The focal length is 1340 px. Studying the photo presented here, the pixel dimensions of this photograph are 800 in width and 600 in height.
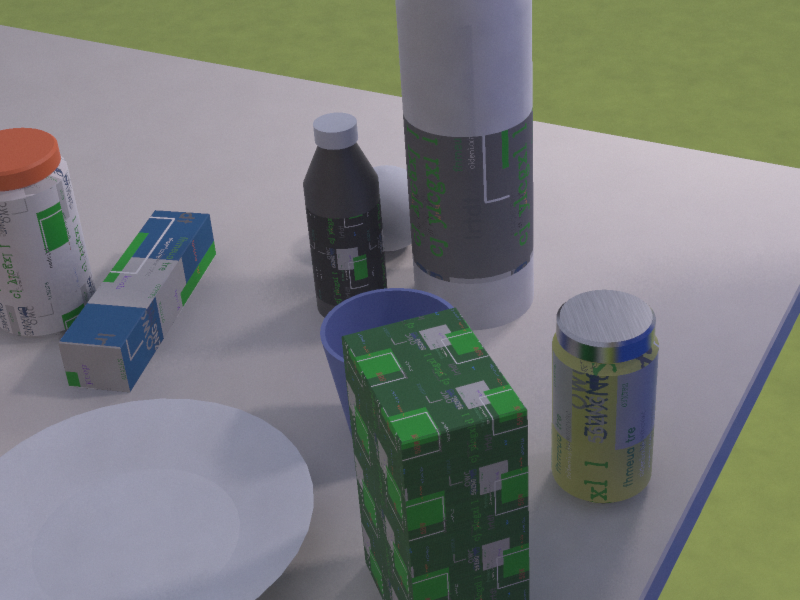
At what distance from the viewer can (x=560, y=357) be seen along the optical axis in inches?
29.92

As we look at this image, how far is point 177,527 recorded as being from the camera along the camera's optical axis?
80.6cm

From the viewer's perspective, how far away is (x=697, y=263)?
1.015 metres

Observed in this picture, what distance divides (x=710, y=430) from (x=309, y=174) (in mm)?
320

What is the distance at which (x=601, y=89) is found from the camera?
127.17 inches

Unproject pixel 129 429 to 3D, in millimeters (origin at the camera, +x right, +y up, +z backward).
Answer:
(-175, -84, -867)

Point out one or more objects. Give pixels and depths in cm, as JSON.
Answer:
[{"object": "bottle", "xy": [343, 215], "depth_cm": 92.6}, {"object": "box", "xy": [138, 302], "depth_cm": 94.8}]

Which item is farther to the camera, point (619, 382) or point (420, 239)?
point (420, 239)

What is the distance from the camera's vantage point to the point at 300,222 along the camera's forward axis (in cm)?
110.2

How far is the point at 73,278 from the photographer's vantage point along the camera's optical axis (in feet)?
3.190

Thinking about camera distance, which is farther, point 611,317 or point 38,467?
point 38,467

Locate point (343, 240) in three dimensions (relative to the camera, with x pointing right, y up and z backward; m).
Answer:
(-0.039, 0.042, -0.937)

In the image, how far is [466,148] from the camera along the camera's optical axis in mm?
879

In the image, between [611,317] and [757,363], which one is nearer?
[611,317]

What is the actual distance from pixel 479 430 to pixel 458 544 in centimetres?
7.0

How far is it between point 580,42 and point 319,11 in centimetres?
76.0

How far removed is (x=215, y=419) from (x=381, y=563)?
185 mm

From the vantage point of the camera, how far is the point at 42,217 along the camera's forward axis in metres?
0.933
